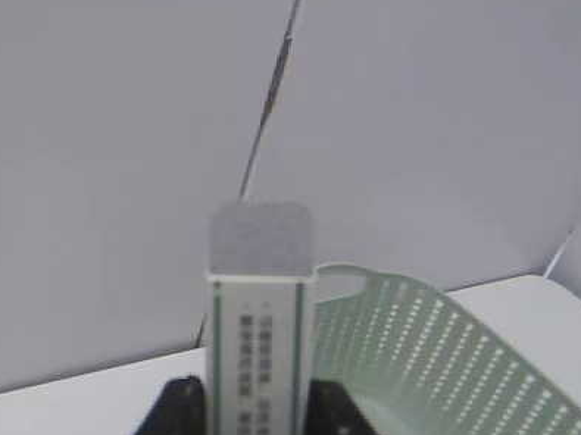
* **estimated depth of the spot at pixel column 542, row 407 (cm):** 40.5
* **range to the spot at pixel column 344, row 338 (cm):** 45.6
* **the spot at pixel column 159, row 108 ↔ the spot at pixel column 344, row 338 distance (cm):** 19.3
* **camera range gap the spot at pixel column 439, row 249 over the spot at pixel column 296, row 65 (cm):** 19.7
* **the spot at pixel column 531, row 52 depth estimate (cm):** 50.6
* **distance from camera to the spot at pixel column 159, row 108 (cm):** 35.3
